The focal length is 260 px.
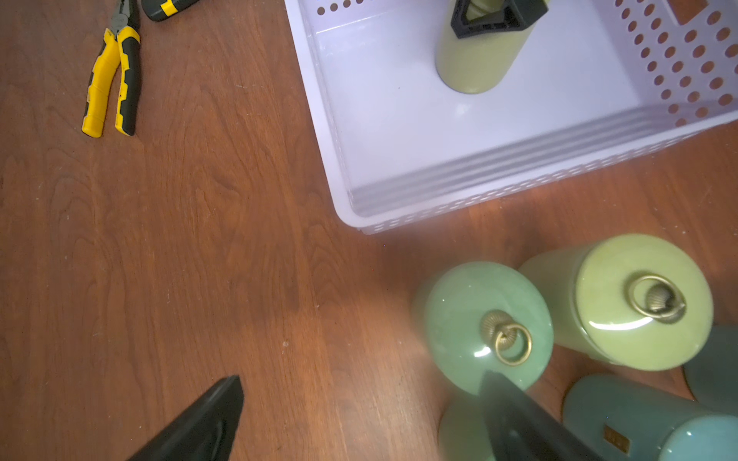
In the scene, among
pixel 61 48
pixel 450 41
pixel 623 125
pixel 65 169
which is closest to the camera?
pixel 450 41

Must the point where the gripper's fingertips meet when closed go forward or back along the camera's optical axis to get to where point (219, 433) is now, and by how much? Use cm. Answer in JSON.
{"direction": "back", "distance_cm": 1.9}

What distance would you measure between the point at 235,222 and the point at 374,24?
26.4 cm

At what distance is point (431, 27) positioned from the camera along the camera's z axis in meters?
0.295

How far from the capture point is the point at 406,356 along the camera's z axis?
0.242 meters

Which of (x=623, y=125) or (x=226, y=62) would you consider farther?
(x=226, y=62)

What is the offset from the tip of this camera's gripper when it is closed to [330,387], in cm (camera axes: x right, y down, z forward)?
(-3.1, 8.2, 14.6)

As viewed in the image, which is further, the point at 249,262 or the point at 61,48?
the point at 61,48

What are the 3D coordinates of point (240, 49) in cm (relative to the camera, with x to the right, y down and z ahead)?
(-14.6, -20.8, 30.7)

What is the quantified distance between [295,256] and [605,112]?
0.350 meters

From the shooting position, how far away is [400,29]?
297 mm

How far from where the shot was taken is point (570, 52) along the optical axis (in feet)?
0.920

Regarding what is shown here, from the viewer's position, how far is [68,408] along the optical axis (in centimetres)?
25.1

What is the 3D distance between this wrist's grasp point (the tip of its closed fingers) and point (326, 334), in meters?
0.163

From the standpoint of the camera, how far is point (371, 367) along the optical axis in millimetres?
243

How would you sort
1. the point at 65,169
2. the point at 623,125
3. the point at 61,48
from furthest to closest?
1. the point at 61,48
2. the point at 65,169
3. the point at 623,125

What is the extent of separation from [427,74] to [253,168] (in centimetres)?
21.5

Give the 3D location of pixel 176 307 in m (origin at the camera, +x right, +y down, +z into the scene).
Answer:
(-0.189, 0.067, 0.261)

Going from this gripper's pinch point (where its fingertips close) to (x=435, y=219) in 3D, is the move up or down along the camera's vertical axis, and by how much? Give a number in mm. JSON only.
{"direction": "up", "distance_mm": 66}

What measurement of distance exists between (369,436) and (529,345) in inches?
6.50

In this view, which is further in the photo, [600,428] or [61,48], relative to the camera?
[61,48]

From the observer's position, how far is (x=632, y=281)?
0.153 m

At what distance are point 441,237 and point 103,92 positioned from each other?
16.04 inches

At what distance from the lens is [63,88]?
1.020 feet

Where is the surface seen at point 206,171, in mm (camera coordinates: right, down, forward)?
(-172, -67, 284)

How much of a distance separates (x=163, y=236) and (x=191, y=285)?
0.060 m

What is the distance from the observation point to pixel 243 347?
252 millimetres
